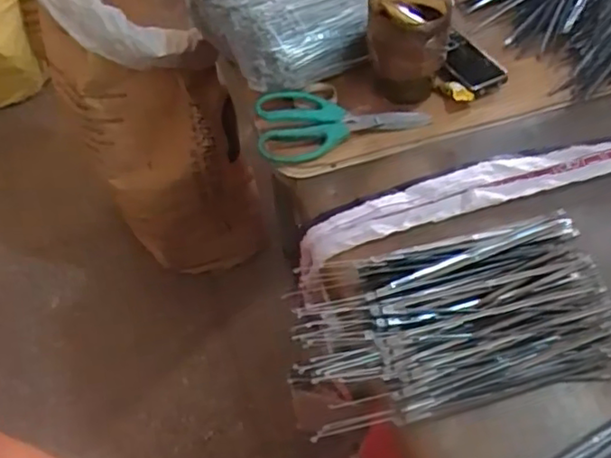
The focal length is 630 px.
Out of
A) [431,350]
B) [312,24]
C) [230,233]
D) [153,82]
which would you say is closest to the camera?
[431,350]

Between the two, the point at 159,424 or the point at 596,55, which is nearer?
the point at 596,55

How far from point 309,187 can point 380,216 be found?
0.086 metres

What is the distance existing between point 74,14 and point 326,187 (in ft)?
1.860

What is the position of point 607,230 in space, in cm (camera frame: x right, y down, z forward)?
(27.5, 0.1, 56.1)

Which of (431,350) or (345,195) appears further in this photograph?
(345,195)

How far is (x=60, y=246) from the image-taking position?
1401 mm

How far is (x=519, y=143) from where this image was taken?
25.13 inches

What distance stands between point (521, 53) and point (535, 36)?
33 millimetres

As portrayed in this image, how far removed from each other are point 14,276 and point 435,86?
1.044 meters

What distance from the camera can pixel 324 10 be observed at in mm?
712

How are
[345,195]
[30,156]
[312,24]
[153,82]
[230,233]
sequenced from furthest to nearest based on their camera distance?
[30,156] → [230,233] → [153,82] → [312,24] → [345,195]

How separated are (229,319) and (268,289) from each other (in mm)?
97

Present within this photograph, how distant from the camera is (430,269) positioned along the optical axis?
0.521m

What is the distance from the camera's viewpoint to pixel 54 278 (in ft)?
4.474

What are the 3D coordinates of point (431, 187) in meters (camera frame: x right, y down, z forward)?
(0.122, -0.040, 0.602)

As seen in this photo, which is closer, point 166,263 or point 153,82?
point 153,82

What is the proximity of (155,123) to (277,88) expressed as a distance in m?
0.462

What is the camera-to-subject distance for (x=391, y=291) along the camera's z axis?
503 mm

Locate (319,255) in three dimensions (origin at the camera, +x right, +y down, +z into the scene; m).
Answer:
(0.013, 0.024, 0.574)

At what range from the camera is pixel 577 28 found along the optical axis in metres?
0.746

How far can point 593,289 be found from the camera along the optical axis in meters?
0.501

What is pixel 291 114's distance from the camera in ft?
2.223
